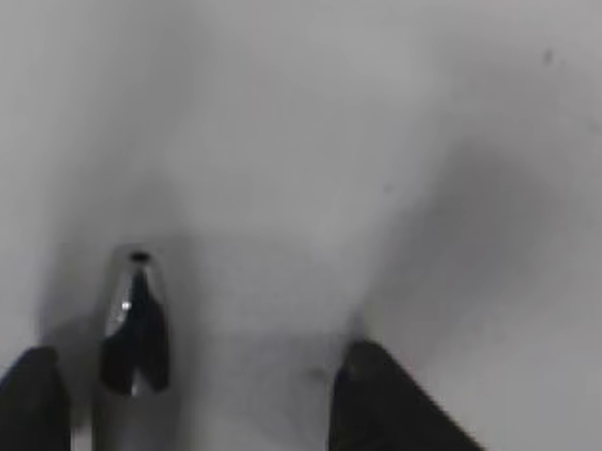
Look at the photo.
Question: For this image, determine the depth of the spot at 547,165.
Answer: 111 millimeters

Question: Estimate the distance from the camera to the spot at 543,174.
Answer: 111 millimeters

Question: Estimate how far from the lens the spot at 566,144 is.
Answer: 110 millimeters

Question: What's the range from the camera to the spot at 419,203?
Answer: 112 millimeters

Question: In this picture, how far from the camera is the spot at 581,106?
Answer: 107 millimeters

Question: Judge whether the spot at 27,306 lies more than 170 millimeters away from the camera. Yes or no?
Answer: no

Question: distance between the spot at 193,130 and the spot at 581,106?
Answer: 43 millimeters

